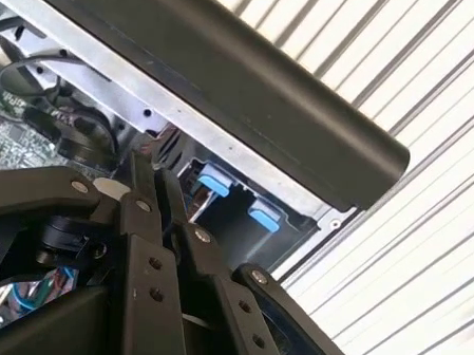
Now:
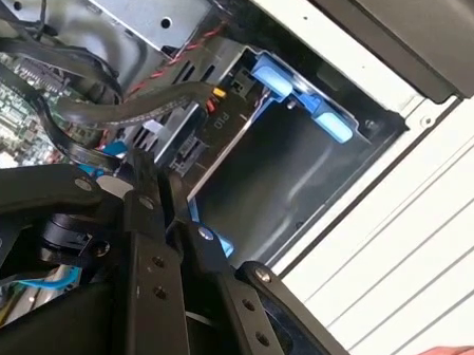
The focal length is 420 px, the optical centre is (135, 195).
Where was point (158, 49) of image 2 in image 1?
[143, 131]
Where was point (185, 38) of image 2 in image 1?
[162, 125]
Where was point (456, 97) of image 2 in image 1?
[356, 208]
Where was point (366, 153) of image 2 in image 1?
[296, 238]
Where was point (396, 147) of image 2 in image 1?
[313, 240]
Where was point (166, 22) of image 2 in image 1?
[148, 112]
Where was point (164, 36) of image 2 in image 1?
[147, 122]
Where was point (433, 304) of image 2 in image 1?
[418, 339]
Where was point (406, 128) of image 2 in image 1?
[318, 228]
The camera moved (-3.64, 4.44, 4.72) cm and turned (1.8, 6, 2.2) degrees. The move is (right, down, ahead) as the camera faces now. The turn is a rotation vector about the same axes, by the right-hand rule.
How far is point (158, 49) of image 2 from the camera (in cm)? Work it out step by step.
In image 1: (143, 131)
Lens distortion: small
With the camera's turn undone = (143, 131) rotated by (-1.8, -6, -2.2) degrees = (97, 145)
Disparity in y = 145 - 49 = 96 px
Pixels from centre = 145 - 195 = -50 px
Depth = (focal length · move down - pixels from centre · move ahead) / disparity = (420 · 4.44 - (-50) · 4.72) / 96 = (1864.8 - (-236)) / 96 = 2100.8 / 96 = 21.9 cm
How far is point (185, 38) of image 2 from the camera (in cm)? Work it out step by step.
In image 1: (162, 125)
Lens distortion: small
With the camera's turn undone = (162, 125) rotated by (-1.8, -6, -2.2) degrees = (116, 138)
Disparity in y = 138 - 38 = 100 px
Pixels from centre = 138 - 195 = -57 px
Depth = (focal length · move down - pixels from centre · move ahead) / disparity = (420 · 4.44 - (-57) · 4.72) / 100 = (1864.8 - (-269.04)) / 100 = 2133.84 / 100 = 21.3 cm
